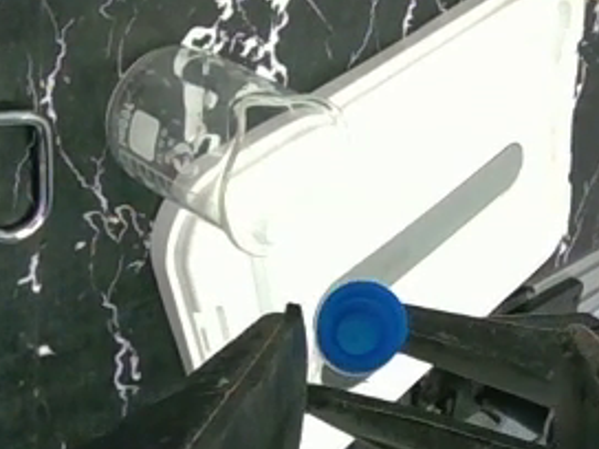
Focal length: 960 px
The nearer to the camera, of the spot at (153,293) and the spot at (463,53), is the spot at (153,293).
Of the spot at (82,58) and the spot at (243,417), the one sitting further away is the spot at (82,58).
The camera is separated from the spot at (164,353) by 41.9 cm.
The estimated depth of the spot at (410,82) from the camera is 44.3 cm.
The range from the camera to the spot at (190,42) is 35.9 cm.
The estimated distance from the spot at (410,82) to the spot at (463,53) is 3.8 cm.
distance from the spot at (153,293) to the spot at (82,58) is roughly 11.0 cm
The segment joining the spot at (243,417) and the spot at (164,353) has a length of 32.8 cm.
